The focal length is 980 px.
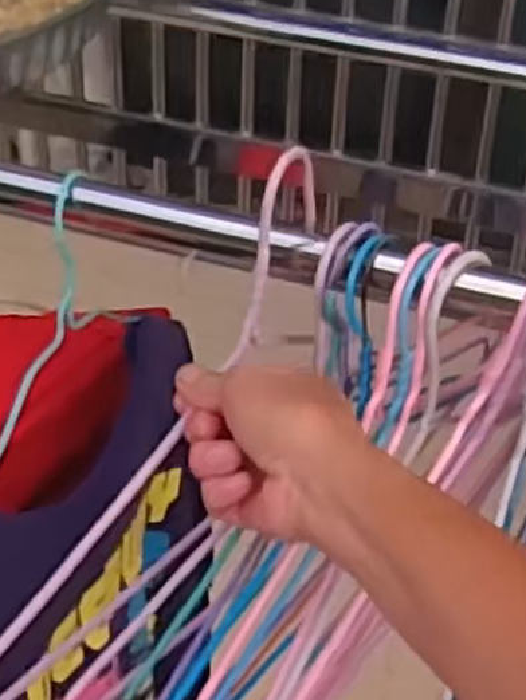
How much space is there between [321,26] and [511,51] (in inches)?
8.39

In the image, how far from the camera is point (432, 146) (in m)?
1.12

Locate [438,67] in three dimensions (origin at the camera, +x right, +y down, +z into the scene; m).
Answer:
(0.194, -0.310, 1.084)

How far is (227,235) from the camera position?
1.842 feet

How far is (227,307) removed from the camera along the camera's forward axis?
1.33 metres

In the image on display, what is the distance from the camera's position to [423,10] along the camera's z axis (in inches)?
41.86

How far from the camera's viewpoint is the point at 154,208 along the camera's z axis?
558 mm

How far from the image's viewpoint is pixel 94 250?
1316 mm

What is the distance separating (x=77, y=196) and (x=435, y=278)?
205 millimetres

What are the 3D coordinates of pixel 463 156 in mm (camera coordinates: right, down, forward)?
(229, -220, 1113)

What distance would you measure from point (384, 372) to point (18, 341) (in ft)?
0.80

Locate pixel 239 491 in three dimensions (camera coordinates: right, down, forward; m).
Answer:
(-0.010, 0.064, 0.445)

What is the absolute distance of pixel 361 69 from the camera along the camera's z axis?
1114 mm

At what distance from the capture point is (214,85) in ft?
3.93

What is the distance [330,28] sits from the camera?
110.9cm
